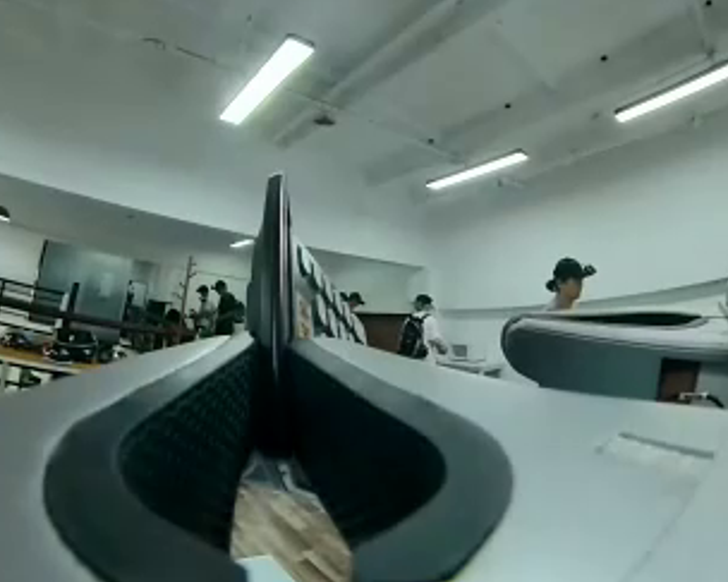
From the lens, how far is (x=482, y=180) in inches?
191.60

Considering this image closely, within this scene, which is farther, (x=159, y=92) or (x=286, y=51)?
(x=159, y=92)

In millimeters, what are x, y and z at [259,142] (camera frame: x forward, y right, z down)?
(4002, -1240, -1775)

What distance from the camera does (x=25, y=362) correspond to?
172.9cm

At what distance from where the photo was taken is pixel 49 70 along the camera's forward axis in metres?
2.259

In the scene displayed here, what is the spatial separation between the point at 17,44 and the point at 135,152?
181.2 centimetres

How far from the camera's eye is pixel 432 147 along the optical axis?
378.9 cm

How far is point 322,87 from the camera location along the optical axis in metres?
3.228

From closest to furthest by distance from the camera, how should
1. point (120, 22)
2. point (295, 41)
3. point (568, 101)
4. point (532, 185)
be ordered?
point (295, 41)
point (120, 22)
point (568, 101)
point (532, 185)

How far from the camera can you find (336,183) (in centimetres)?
477.5

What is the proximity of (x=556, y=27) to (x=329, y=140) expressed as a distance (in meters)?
2.780

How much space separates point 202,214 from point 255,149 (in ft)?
3.538

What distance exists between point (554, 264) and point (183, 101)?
15.914 feet

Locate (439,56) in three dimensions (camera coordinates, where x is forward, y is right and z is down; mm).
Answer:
(2703, 752, -1936)

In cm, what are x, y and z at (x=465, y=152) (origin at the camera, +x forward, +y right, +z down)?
(400.4, 122.7, -151.9)

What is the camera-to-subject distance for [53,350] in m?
1.943

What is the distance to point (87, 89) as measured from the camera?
2.575m

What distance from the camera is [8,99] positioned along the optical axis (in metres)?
2.047

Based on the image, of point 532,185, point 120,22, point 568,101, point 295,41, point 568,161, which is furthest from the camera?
point 532,185

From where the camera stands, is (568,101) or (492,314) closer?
(568,101)

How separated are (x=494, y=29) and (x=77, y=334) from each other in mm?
4062

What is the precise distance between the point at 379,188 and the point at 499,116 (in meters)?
2.148

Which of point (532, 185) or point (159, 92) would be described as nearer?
point (159, 92)
